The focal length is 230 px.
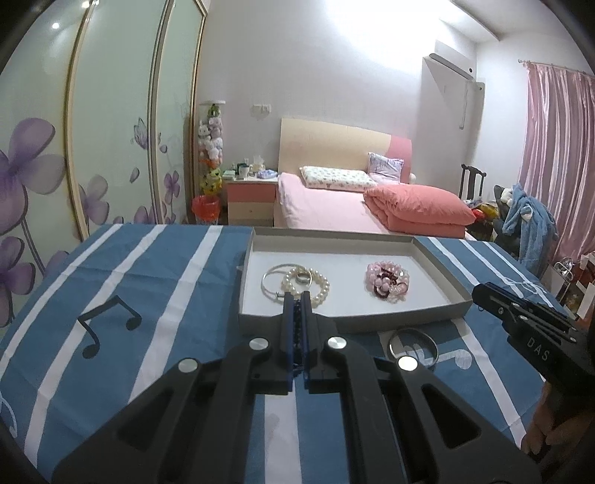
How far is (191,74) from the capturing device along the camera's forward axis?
1.542 m

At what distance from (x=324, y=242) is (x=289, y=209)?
1.090 m

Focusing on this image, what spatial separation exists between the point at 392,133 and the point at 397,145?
0.153m

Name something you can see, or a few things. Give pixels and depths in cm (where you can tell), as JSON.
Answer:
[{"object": "silver bangle", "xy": [271, 279]}, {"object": "grey tray", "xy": [438, 276], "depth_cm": 34.6}, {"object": "metal bangle", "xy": [411, 343]}, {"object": "white pearl bracelet", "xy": [322, 284]}]

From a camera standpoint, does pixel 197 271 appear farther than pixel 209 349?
Yes

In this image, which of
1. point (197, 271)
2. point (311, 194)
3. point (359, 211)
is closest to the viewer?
point (197, 271)

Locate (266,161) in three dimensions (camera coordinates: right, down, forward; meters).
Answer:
(-0.309, -0.826, 2.190)

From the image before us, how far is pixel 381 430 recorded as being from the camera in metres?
0.037

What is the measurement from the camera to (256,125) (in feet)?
6.593

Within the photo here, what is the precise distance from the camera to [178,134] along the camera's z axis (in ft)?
5.252

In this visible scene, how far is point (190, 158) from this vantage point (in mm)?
1969

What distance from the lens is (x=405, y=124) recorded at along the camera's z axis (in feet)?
7.058

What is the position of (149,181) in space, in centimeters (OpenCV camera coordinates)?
(-97.8, -40.7, 125.4)

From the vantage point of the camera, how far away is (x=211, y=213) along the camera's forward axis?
6.239 ft

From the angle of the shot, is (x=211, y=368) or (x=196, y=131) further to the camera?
(x=196, y=131)

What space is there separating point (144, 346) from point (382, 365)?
0.243m

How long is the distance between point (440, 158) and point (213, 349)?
10.309 ft

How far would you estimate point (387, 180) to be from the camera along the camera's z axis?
212.8 centimetres
